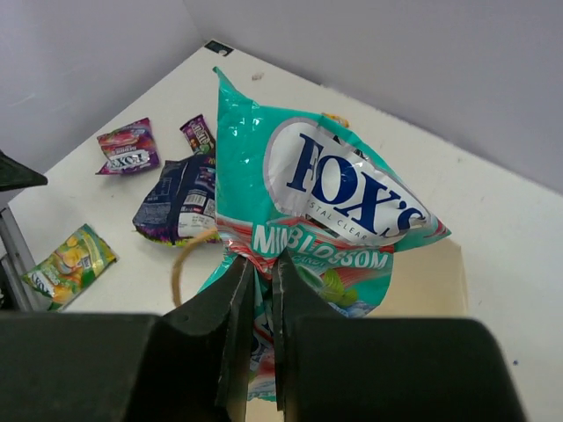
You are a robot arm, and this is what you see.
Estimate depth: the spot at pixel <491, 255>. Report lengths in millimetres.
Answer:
481
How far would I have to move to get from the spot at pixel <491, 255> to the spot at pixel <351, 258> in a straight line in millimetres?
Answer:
427
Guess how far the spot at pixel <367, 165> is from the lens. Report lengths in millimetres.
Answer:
132
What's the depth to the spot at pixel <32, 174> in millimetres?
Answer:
510
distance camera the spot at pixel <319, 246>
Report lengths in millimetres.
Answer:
139
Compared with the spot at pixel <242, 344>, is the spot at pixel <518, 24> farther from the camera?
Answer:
yep
